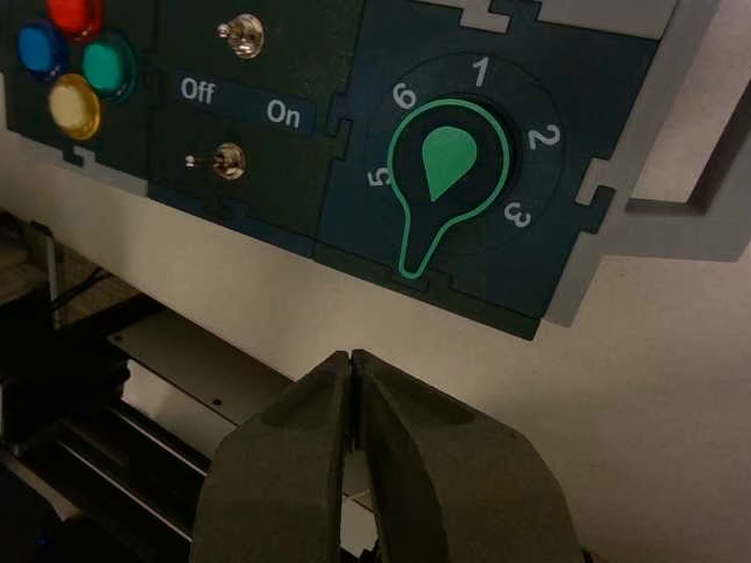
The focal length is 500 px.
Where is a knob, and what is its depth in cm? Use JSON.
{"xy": [447, 165], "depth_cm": 16.9}
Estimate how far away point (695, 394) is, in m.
0.25
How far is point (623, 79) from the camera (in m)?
0.16
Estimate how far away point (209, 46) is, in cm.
21.8
